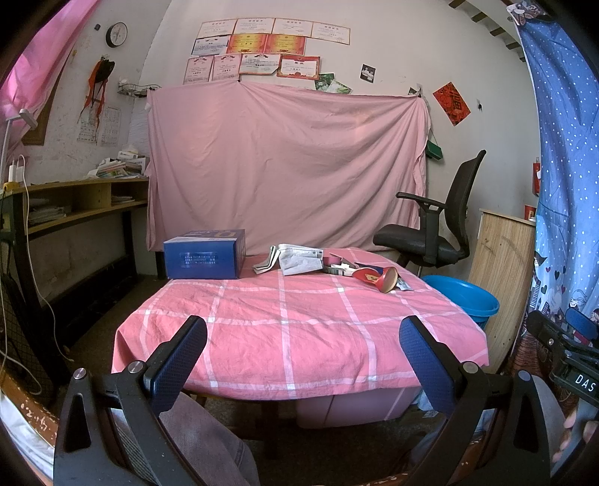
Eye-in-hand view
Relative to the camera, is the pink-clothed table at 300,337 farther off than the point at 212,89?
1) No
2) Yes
1) No
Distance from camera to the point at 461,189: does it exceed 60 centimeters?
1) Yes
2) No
1) Yes
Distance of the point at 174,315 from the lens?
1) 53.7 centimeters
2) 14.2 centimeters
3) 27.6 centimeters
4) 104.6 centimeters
3) 27.6 centimeters
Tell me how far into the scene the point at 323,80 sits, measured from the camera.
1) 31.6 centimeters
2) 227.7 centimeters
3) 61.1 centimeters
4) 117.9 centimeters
4) 117.9 centimeters
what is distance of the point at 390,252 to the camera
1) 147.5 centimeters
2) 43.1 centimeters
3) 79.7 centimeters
1) 147.5 centimeters
